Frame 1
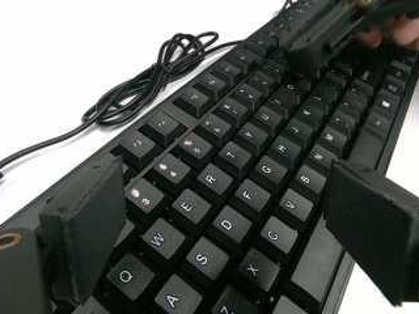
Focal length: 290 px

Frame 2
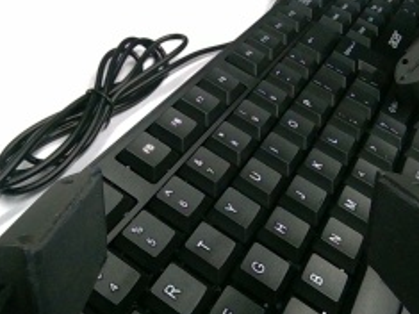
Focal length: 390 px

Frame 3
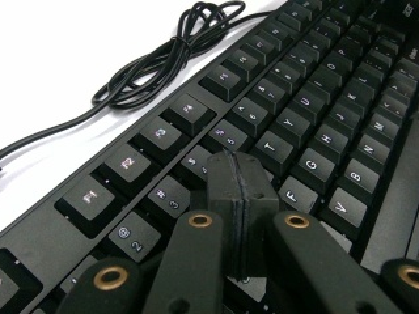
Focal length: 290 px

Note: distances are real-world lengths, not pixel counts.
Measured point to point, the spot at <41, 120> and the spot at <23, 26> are 0.08 m apart.
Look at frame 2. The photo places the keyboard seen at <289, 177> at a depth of 0.16 m.
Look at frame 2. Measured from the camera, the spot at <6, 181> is 0.15 m away.
